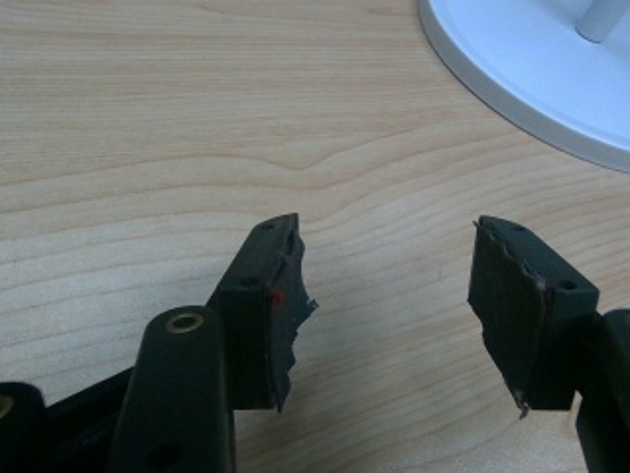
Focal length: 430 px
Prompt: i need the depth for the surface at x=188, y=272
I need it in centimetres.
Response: ~14.0 cm

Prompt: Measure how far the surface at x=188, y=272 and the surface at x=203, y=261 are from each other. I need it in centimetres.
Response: ~0.6 cm

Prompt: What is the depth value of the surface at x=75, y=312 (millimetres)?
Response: ~130 mm

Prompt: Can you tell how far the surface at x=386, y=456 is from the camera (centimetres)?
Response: ~11.8 cm

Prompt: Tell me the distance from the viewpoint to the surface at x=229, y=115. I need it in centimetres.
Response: ~18.0 cm

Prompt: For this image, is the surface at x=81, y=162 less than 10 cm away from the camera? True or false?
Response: False

